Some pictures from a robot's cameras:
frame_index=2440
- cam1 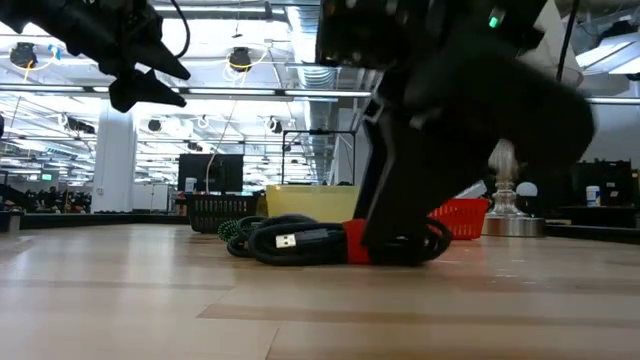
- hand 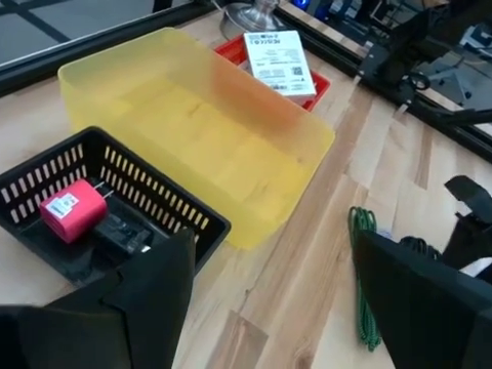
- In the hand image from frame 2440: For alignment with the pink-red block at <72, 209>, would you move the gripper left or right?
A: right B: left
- B: left
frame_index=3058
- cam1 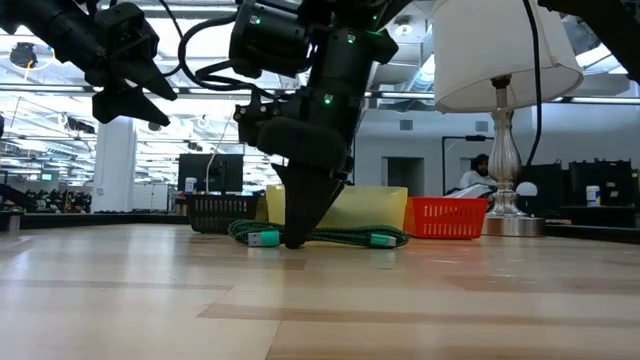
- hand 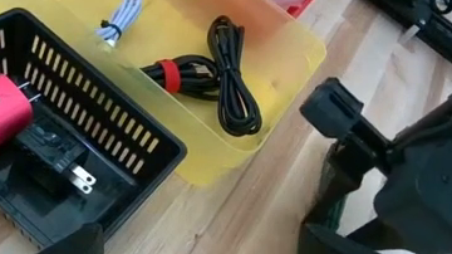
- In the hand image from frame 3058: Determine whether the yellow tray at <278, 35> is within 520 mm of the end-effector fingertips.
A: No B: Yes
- B: Yes
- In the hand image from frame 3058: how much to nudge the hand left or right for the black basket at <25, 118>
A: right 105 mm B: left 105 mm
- B: left 105 mm
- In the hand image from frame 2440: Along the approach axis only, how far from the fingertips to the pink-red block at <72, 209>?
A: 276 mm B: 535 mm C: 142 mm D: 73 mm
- C: 142 mm
